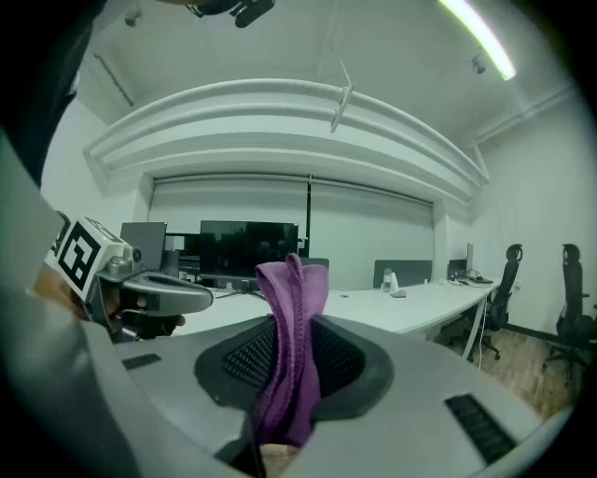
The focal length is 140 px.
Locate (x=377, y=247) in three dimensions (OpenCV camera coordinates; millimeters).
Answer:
(826, 46, 1380)

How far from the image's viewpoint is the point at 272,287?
11.0cm

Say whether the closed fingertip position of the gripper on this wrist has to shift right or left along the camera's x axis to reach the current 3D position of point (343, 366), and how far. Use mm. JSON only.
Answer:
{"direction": "right", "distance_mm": 33}

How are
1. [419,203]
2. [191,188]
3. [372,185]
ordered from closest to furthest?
[191,188]
[372,185]
[419,203]

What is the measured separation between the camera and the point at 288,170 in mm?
1199

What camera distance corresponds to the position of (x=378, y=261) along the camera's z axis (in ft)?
3.427

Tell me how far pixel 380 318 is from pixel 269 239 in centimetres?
71.3

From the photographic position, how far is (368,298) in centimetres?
86.2

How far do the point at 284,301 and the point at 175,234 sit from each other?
1.574 m

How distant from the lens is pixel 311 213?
4.285ft

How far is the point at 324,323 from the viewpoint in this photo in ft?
0.300

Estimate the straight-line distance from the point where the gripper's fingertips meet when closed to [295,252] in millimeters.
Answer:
726

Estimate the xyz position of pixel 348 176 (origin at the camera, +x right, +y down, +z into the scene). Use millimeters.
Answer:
(484, -653, 1270)

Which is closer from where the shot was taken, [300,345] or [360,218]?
[300,345]

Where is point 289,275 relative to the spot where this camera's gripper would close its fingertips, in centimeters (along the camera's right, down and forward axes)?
(-0.1, -2.6, 1.1)

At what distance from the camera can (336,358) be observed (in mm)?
72

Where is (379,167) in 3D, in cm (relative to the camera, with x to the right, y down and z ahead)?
(82.1, -77.8, 123.3)

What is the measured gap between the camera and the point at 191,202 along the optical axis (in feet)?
3.781

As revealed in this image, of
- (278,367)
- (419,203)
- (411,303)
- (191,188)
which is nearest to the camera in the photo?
(278,367)

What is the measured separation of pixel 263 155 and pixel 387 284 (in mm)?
1461

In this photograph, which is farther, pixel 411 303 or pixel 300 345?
pixel 411 303

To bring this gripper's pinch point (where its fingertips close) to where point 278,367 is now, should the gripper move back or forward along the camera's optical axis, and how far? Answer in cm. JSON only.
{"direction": "back", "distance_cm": 2.0}

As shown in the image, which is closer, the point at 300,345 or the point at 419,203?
the point at 300,345

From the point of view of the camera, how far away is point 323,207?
132.3 centimetres

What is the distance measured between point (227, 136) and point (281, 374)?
1.455 m

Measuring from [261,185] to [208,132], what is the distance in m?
0.683

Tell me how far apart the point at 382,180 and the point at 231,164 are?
1.469 m
